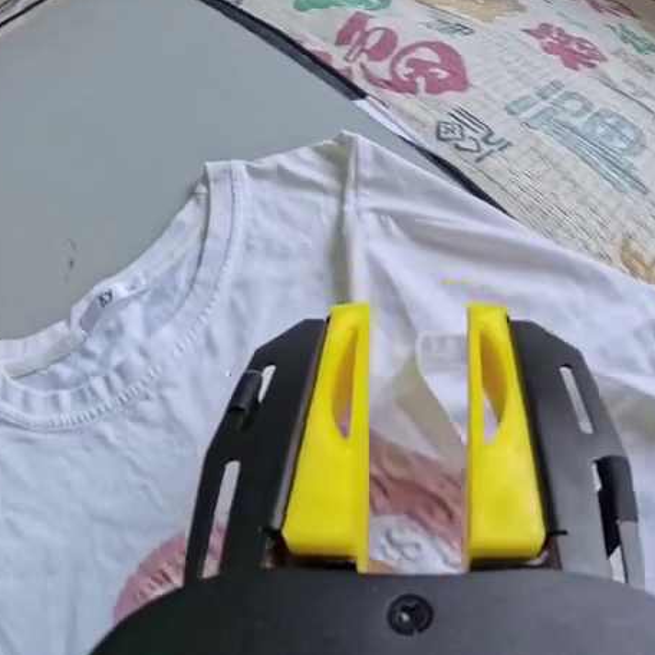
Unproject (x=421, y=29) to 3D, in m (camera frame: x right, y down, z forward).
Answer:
(0.159, -0.588, 0.647)

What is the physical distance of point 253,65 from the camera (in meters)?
0.562

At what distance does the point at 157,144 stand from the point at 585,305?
56.4cm

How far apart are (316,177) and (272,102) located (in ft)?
0.566

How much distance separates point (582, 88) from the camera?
0.563 metres

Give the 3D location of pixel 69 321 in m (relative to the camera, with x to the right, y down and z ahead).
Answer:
(-0.279, -0.003, 0.395)

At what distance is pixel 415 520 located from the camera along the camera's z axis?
29.7 centimetres

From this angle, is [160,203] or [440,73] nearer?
[160,203]

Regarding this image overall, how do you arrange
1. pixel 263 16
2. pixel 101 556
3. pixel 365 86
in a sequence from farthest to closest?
1. pixel 263 16
2. pixel 365 86
3. pixel 101 556

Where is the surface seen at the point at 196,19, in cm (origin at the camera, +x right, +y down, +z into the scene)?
(-30.2, -60.6, 66.4)

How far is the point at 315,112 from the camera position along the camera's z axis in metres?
0.494

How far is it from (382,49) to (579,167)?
0.402 m

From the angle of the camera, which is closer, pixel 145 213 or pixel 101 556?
pixel 101 556

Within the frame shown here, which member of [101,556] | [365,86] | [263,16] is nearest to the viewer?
[101,556]

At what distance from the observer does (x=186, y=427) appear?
13.57 inches

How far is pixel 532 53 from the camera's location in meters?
0.615

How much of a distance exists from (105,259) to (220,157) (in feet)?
0.599

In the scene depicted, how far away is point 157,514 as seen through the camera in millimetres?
316

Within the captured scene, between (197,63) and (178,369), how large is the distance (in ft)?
1.720

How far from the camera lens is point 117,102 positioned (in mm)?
557

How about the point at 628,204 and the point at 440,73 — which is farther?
the point at 440,73

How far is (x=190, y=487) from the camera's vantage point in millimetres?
324

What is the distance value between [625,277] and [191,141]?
566mm
